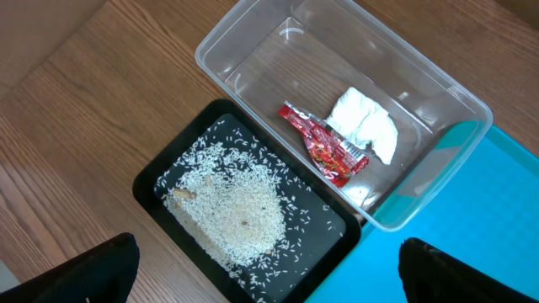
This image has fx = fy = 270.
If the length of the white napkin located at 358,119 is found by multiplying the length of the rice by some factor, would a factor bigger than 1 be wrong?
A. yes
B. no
A
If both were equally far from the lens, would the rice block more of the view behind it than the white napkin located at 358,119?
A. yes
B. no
A
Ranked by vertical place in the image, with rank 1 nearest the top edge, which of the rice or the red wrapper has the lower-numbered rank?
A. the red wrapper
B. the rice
A
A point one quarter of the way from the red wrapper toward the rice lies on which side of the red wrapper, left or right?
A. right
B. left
B
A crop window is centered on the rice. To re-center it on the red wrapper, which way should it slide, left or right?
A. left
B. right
B
